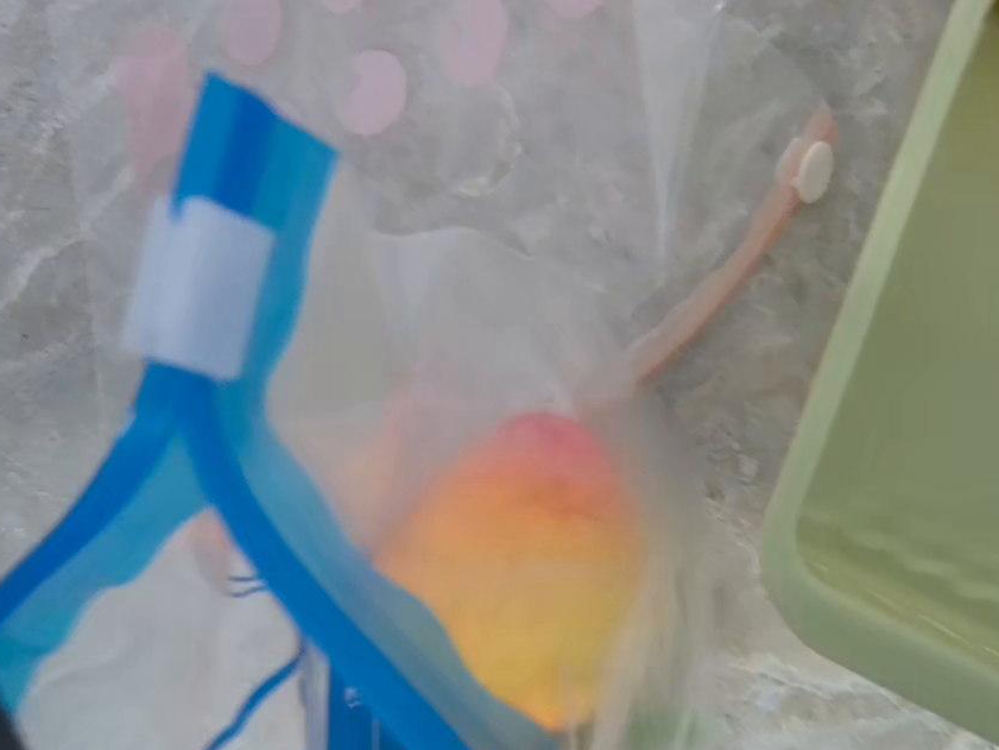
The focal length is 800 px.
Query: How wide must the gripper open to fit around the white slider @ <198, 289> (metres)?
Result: 0.012 metres.
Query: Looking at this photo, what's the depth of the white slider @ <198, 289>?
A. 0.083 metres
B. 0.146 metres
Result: A
